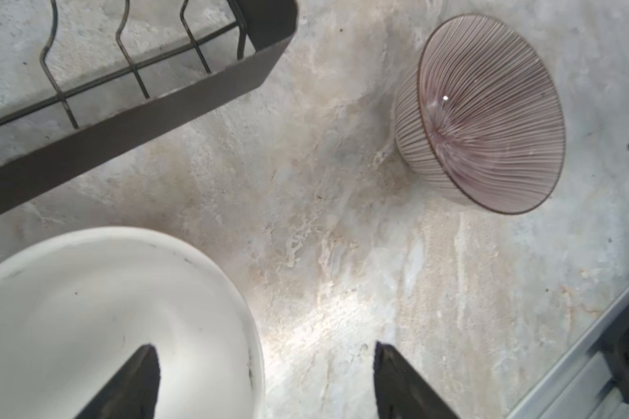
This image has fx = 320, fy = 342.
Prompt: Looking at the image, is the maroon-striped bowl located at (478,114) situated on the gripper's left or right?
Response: From what I can see, right.

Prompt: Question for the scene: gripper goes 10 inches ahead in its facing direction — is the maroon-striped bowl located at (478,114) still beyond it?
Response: no

